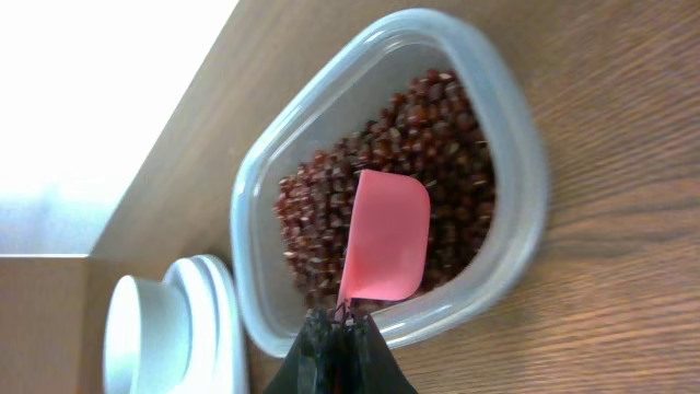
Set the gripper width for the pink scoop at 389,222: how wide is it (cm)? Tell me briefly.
2.5 cm, roughly.
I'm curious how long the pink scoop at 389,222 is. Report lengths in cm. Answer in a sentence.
I'd guess 3.9 cm.
